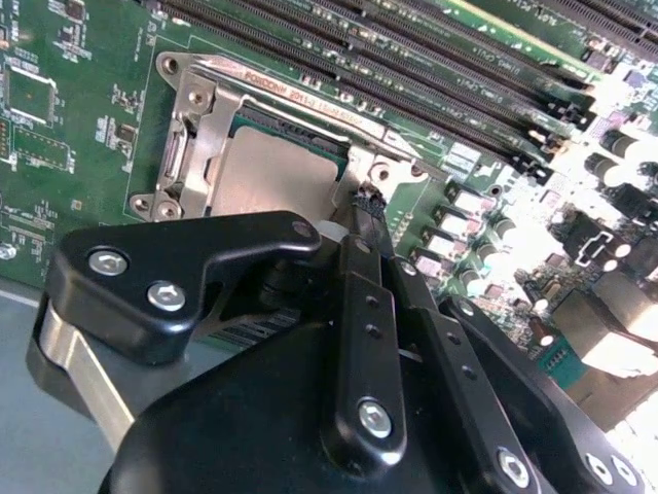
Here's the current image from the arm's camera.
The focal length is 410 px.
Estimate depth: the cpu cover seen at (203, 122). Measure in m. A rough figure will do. Looks like 0.14 meters.
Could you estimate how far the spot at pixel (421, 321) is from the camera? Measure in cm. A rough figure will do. It's 10 centimeters away.
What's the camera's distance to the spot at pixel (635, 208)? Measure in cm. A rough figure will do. The spot at pixel (635, 208) sits about 15 centimeters away.
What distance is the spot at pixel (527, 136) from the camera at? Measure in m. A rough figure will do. The spot at pixel (527, 136) sits about 0.14 meters away.
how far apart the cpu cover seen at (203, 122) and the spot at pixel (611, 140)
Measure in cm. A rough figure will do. I get 14 centimeters.
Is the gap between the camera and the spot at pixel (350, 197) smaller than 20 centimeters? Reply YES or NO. YES
